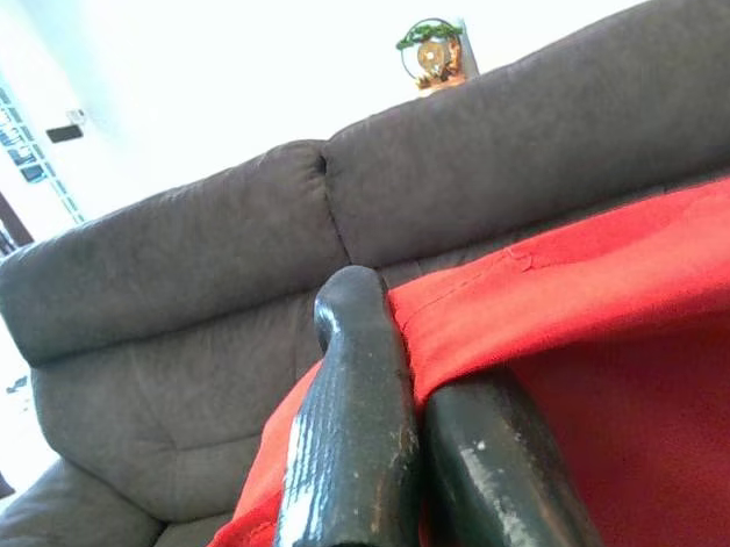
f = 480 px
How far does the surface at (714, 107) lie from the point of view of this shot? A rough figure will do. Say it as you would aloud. fifty-two centimetres
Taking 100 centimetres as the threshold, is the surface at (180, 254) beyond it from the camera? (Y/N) N
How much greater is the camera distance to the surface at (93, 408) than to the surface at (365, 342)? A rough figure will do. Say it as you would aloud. seventy-three centimetres
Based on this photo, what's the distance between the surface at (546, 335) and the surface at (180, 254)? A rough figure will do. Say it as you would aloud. seventy-one centimetres
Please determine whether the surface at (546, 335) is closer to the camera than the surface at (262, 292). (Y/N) Y
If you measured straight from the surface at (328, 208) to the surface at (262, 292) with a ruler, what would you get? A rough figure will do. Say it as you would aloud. seventeen centimetres
